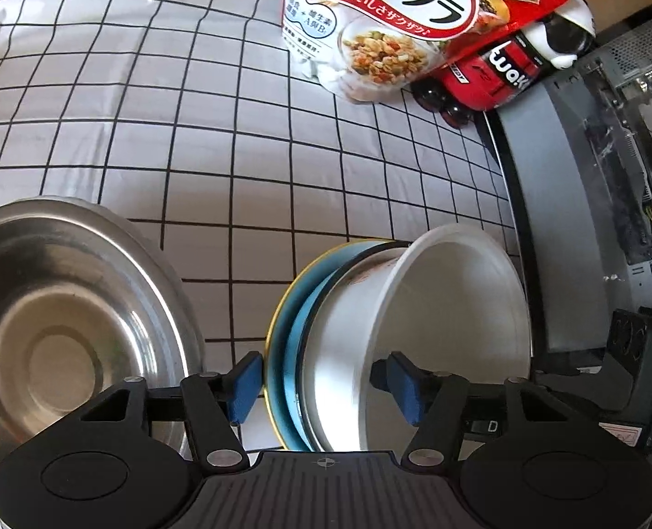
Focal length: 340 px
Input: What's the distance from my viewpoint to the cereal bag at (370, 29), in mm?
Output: Approximately 242 mm.
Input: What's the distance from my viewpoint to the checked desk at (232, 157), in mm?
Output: Approximately 246 mm.
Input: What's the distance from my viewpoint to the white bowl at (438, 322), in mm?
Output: Approximately 191 mm.
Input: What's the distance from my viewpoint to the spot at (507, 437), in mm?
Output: Approximately 60 mm.
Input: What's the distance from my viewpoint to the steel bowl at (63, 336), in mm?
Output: Approximately 157 mm.
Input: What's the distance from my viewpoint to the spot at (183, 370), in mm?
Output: Approximately 145 mm.
